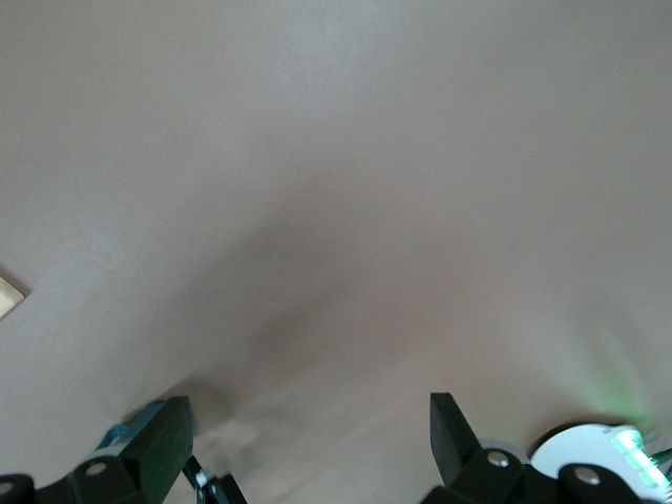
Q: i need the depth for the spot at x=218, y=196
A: 0.425 meters, roughly.
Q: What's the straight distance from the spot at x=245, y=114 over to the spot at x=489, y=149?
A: ~0.256 meters
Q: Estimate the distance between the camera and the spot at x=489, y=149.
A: Close to 0.430 meters.
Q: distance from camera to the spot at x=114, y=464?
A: The depth is 0.105 meters.
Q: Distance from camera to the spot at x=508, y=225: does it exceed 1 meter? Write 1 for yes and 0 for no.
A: 0
